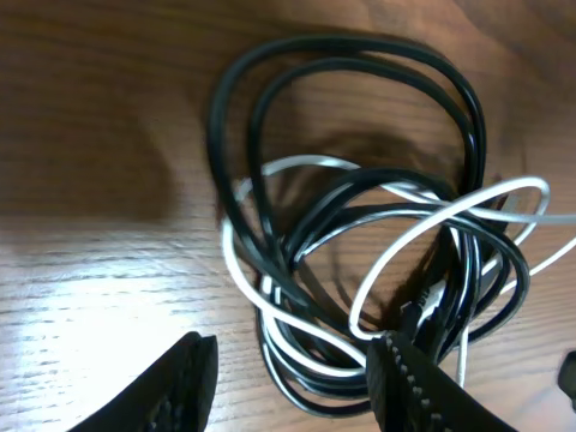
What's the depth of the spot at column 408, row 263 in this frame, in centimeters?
17.2 centimeters
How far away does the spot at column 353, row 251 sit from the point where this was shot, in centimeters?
15.6 centimeters
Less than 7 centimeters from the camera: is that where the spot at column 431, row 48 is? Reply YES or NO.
NO
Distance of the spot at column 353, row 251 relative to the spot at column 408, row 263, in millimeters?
32 millimeters
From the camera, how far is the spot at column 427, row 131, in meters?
0.156 meters
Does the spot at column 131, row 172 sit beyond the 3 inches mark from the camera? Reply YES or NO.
YES
